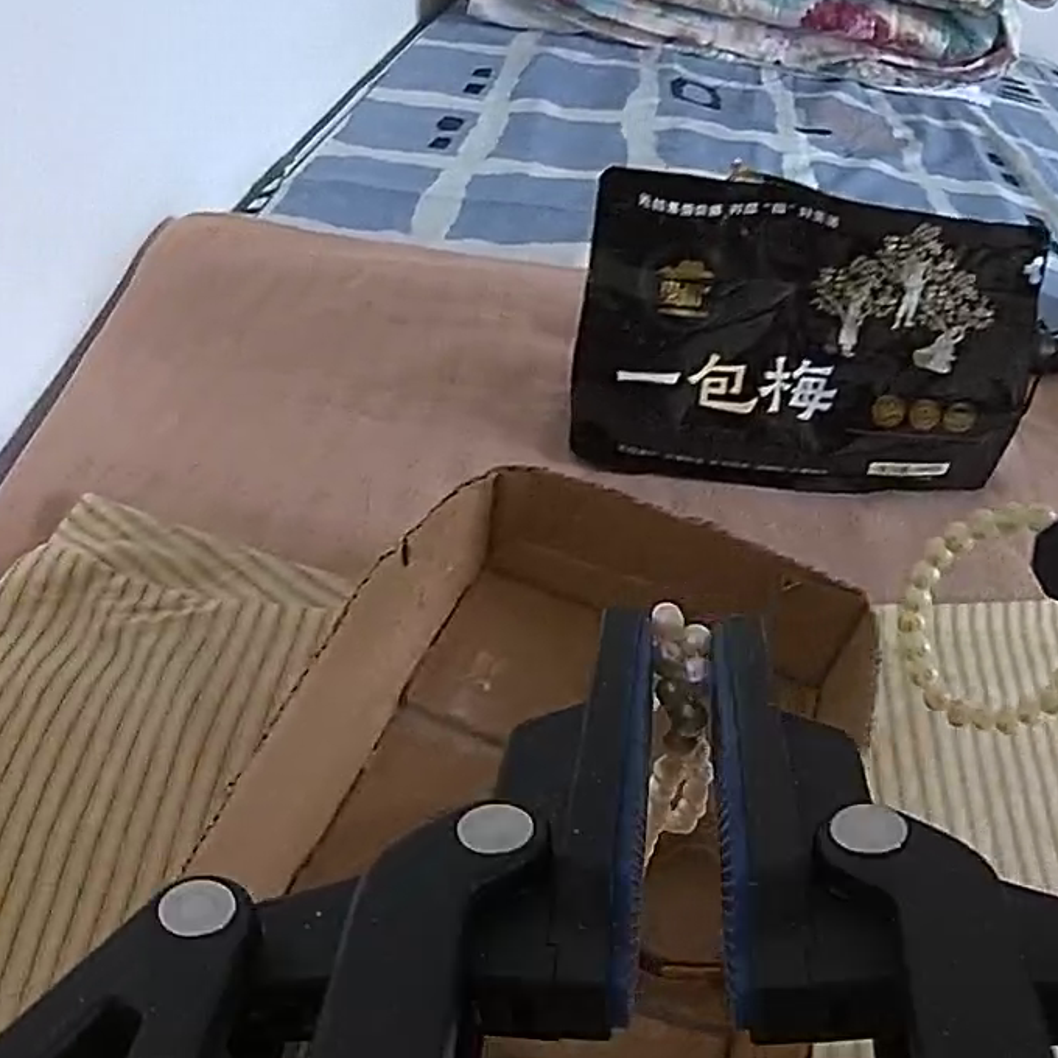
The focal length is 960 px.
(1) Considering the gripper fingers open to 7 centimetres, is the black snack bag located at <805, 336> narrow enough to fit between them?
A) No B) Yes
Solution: A
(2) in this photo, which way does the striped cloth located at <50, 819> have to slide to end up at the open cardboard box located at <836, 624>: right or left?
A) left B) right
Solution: B
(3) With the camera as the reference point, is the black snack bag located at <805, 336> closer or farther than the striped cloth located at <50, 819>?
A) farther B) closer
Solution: A
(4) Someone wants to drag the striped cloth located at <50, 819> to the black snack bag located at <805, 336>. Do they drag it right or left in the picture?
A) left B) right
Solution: B
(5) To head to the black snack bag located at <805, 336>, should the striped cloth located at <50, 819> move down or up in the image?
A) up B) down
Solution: A
